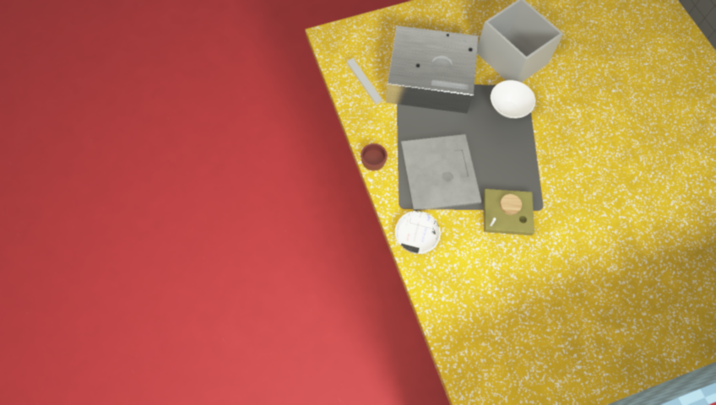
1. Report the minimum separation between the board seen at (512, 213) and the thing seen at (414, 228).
roughly 9.2 centimetres
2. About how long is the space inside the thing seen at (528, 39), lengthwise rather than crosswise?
roughly 11.9 centimetres
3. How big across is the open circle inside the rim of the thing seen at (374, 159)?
roughly 4.8 centimetres
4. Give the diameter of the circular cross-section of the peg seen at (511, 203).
roughly 4.2 centimetres
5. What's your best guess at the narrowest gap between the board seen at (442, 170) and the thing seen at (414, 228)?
roughly 1.1 centimetres
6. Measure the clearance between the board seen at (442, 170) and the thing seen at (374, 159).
roughly 3.6 centimetres
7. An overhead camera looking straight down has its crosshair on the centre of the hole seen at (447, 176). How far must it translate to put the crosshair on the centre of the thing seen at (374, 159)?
roughly 16.0 centimetres
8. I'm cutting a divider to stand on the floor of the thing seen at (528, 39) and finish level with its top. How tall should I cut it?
roughly 9.8 centimetres
